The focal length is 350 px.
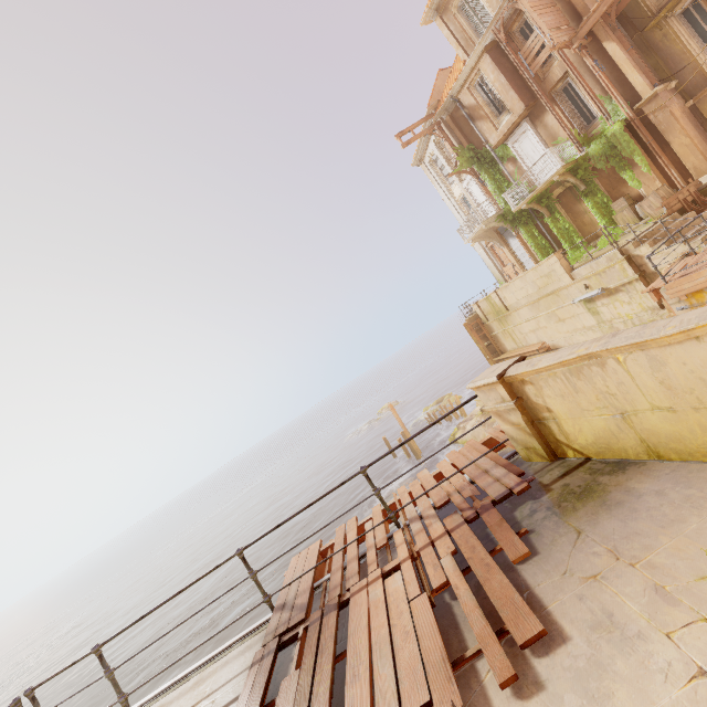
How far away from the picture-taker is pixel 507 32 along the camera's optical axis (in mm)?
18391

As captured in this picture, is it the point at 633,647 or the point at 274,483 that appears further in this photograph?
the point at 274,483

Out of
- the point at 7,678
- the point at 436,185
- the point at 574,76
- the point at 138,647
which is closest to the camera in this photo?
the point at 574,76

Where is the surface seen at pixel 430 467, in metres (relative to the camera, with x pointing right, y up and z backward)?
(6.41, -9.55, -29.52)

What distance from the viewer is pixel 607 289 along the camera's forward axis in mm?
14812

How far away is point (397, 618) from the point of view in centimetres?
313

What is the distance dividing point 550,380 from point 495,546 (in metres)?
1.74

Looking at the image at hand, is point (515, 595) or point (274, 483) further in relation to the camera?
point (274, 483)

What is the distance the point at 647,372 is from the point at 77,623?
92816mm

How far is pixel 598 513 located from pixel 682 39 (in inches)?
877

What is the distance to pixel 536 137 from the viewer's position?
1950cm

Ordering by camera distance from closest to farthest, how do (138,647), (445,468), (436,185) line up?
(445,468) → (436,185) → (138,647)

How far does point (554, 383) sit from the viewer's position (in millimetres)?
3668

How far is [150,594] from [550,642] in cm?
6360

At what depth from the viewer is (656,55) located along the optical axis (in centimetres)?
1566

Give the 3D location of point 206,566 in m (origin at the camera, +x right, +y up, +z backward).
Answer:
(-18.79, -27.09, -45.03)

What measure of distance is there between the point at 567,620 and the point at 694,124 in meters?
22.0

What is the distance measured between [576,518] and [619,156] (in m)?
20.5

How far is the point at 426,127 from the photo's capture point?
987 inches

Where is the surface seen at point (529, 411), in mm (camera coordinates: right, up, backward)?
(2076, -683, -4164)

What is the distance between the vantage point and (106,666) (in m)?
4.64

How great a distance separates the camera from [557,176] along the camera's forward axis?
59.7ft

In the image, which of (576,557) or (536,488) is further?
(536,488)
